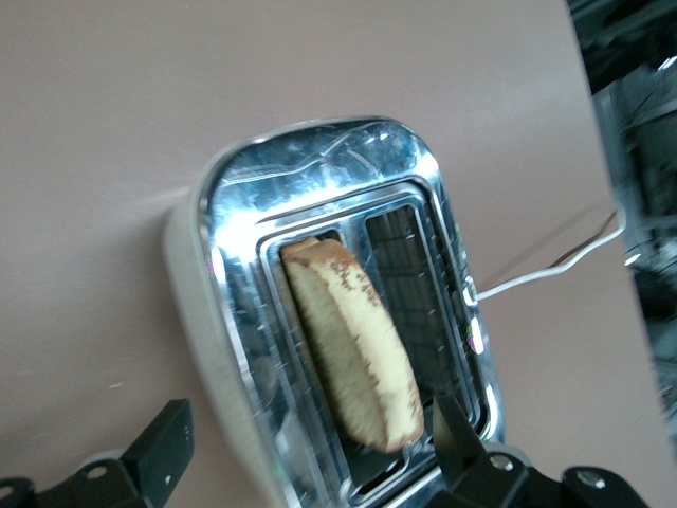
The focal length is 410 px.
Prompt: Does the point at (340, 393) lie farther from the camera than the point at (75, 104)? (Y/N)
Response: N

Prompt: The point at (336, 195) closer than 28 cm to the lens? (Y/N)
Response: Y

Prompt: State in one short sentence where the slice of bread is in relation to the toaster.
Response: The slice of bread is in one of the toaster's slots.

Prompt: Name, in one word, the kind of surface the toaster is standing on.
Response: Table

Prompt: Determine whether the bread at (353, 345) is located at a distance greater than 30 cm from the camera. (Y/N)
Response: N

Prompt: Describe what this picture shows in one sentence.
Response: A shiny metal-topped toaster with a slice of bread in one slot sits on a plain pale brown surface, with black gripper fingers at the bottom edge.

